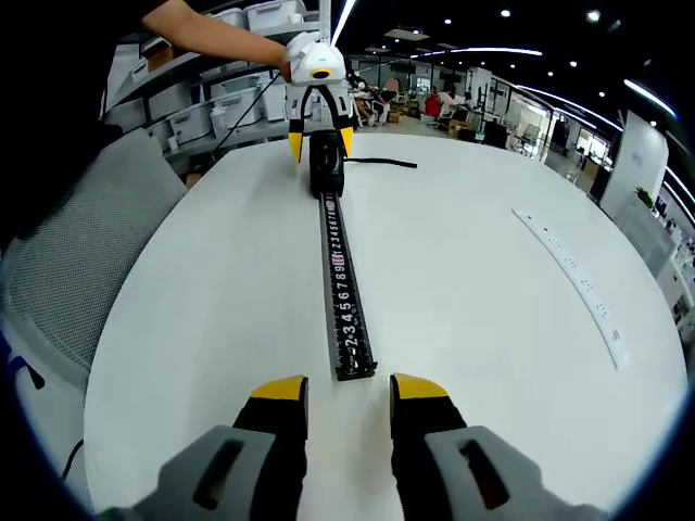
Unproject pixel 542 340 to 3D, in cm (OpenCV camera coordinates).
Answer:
(17.0, 6.4, 14.5)

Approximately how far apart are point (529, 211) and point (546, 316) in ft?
0.766

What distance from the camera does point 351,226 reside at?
25.1cm

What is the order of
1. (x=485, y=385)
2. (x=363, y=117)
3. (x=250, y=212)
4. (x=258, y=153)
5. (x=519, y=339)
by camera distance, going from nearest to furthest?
(x=485, y=385) → (x=519, y=339) → (x=250, y=212) → (x=258, y=153) → (x=363, y=117)

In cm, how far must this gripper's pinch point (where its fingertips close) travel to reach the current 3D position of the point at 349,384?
1.7

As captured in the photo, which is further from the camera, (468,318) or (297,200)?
(297,200)

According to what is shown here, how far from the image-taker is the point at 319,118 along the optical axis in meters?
0.976

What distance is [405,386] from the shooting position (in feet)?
0.306

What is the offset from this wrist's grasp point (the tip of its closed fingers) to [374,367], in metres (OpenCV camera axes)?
(0.010, -0.001, 0.007)

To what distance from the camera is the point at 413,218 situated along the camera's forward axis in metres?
0.263

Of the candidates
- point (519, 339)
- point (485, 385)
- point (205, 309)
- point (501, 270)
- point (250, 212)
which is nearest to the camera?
point (485, 385)

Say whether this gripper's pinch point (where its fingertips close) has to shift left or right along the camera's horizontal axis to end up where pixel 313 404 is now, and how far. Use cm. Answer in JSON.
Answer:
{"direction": "left", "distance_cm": 2.8}

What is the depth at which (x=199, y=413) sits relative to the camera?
0.361 ft

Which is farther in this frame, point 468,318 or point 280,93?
point 280,93

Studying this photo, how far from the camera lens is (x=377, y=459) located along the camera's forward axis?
3.90 inches

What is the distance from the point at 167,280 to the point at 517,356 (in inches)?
13.56

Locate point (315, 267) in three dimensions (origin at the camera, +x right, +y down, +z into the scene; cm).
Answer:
(-3.3, -0.1, 20.7)

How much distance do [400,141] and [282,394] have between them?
2.002 feet

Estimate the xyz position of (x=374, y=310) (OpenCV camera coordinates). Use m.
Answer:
(0.017, 0.033, 0.175)

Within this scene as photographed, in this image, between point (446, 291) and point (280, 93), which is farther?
point (280, 93)

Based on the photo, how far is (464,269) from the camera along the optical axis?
0.205 meters

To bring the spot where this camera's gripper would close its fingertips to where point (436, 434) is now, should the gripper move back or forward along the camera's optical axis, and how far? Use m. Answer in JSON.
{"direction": "back", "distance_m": 0.068}

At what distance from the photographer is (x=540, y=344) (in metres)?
0.142

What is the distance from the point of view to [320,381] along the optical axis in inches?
5.35

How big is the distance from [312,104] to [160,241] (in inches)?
46.52

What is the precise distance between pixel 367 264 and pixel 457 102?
5434 millimetres

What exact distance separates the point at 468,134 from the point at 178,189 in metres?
4.705
